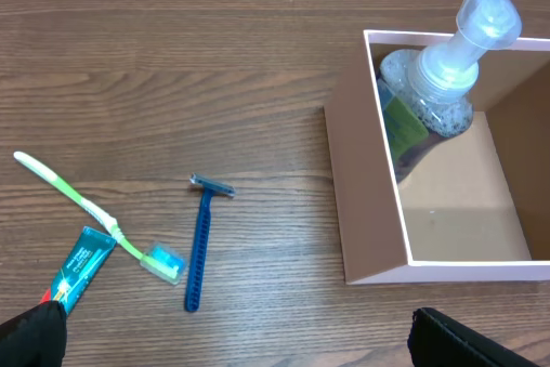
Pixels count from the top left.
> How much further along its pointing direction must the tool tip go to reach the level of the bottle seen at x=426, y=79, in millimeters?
about 191 mm
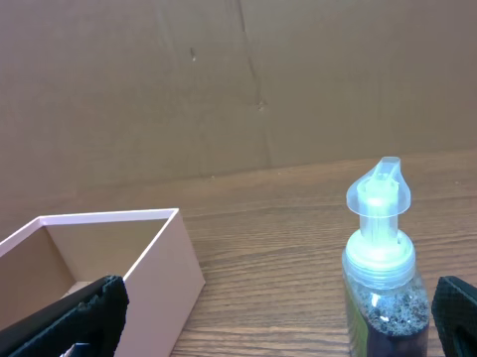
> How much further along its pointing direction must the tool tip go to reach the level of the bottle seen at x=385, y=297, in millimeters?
about 71 mm
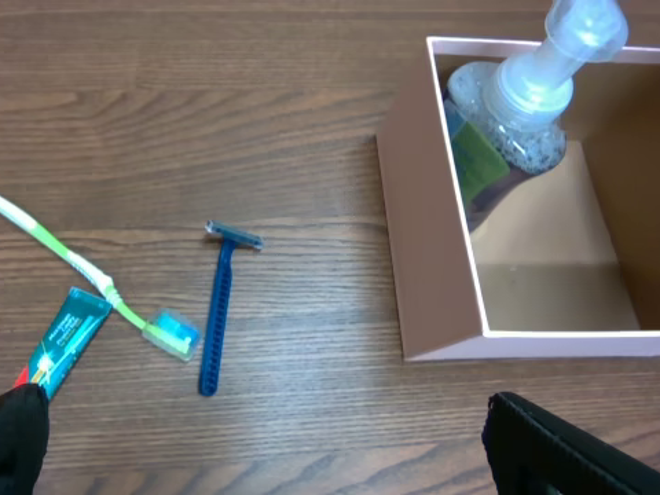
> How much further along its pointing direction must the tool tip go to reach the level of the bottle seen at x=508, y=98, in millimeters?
about 189 mm
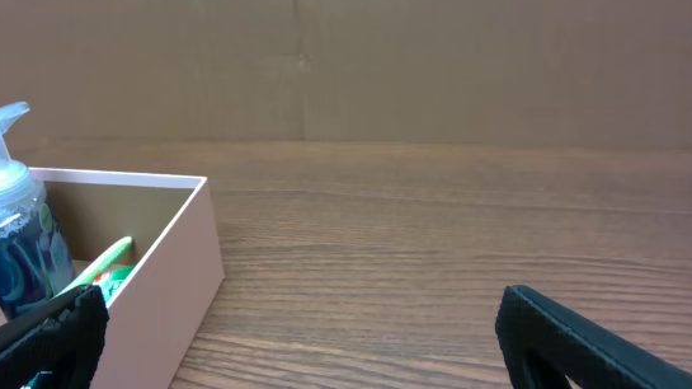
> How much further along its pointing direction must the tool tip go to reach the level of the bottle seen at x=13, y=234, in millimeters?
about 171 mm
